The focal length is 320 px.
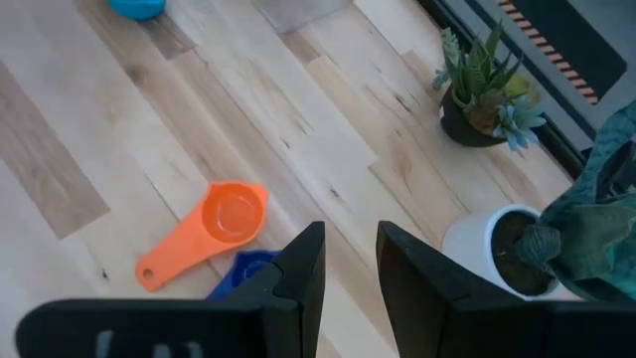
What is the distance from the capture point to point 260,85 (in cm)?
37.8

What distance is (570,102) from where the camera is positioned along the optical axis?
5.575 ft

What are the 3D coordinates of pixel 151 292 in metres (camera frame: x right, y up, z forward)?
(-0.156, -0.101, 0.291)

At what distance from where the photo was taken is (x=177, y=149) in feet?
1.094

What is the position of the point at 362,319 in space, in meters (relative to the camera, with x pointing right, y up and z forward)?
(0.040, -0.141, 0.330)

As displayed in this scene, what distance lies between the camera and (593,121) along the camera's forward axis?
5.573ft

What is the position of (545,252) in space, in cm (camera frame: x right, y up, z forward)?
(17.9, -5.8, 26.0)

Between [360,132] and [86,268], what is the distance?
0.308 metres

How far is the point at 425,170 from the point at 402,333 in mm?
339

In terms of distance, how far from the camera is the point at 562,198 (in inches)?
10.16

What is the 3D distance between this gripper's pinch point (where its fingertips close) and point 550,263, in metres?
0.242

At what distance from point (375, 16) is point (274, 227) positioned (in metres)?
0.326

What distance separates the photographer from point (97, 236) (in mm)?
293

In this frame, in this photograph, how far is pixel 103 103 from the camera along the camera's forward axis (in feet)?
1.078

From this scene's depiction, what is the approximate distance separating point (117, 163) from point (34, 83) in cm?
11.7

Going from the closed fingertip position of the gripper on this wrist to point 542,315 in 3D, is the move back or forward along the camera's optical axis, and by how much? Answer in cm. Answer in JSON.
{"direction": "back", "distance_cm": 7.2}

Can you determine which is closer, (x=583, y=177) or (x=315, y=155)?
(x=583, y=177)

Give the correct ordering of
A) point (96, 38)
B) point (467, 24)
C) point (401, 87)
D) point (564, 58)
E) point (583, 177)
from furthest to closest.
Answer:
point (564, 58) > point (467, 24) > point (401, 87) > point (96, 38) > point (583, 177)

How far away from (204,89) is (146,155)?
0.316 ft

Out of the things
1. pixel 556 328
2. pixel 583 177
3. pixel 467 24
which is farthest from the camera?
pixel 467 24

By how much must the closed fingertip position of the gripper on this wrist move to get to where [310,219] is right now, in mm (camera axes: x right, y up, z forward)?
(-24, -22, 238)

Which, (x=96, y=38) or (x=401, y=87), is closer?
(x=96, y=38)

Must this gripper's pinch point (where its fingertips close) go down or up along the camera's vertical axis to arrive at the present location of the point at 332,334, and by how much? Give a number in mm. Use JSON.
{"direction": "down", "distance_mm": 133}

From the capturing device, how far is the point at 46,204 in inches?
11.43

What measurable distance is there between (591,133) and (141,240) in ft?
6.905

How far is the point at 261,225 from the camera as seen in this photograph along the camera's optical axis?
304 millimetres

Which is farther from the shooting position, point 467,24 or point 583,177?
point 467,24
